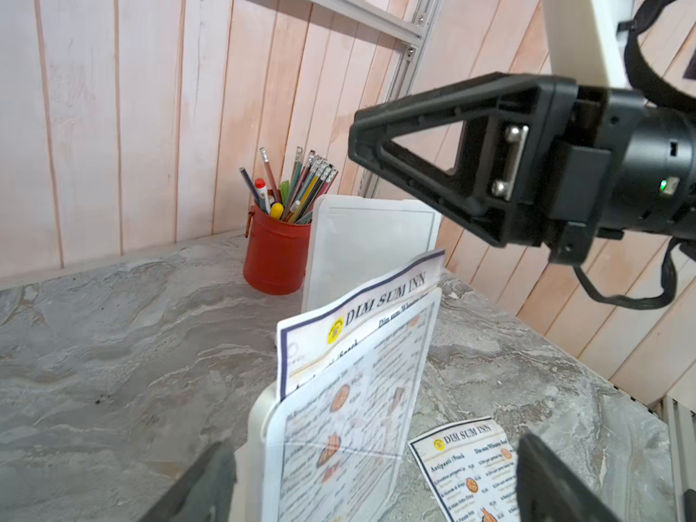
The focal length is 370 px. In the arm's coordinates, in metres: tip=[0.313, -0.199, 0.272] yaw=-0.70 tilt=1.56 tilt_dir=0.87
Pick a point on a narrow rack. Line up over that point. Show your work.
Narrow rack: pixel (255, 423)
Spot straight below the gripper: below the image
Offset right in the image ≈ -0.035 m
Offset up in the image ≈ 0.043 m
Image right, in the arm's axes = (cos(yaw), sin(yaw)) = (cos(-0.70), sin(-0.70)) = (0.765, -0.644)
Image up, in the arm's axes = (-sin(yaw), cos(yaw)) = (0.644, 0.765)
Move = offset right * image right + offset up * image up = -0.035 * (0.765, -0.644) + 0.043 * (0.644, 0.765) = (0.001, 0.055) m
New position = tip + move = (0.313, -0.199) + (0.001, 0.055) = (0.314, -0.144) m
Length of the move = sqrt(0.001^2 + 0.055^2) = 0.055 m
Lined up already (within 0.02 m)? 0.055 >= 0.02, so no
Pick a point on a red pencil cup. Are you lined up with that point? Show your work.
Red pencil cup: pixel (275, 253)
Spot straight below the gripper: below the image
Offset right in the image ≈ -0.084 m
Offset up in the image ≈ 0.381 m
Image right, in the arm's axes = (cos(yaw), sin(yaw)) = (cos(-0.70), sin(-0.70)) = (0.765, -0.644)
Image up, in the arm's axes = (-sin(yaw), cos(yaw)) = (0.644, 0.765)
Move = offset right * image right + offset up * image up = -0.084 * (0.765, -0.644) + 0.381 * (0.644, 0.765) = (0.181, 0.346) m
New position = tip + move = (0.313, -0.199) + (0.181, 0.346) = (0.494, 0.147) m
Length of the move = sqrt(0.181^2 + 0.346^2) = 0.390 m
Lined up (within 0.02 m)? 0.390 >= 0.02, so no
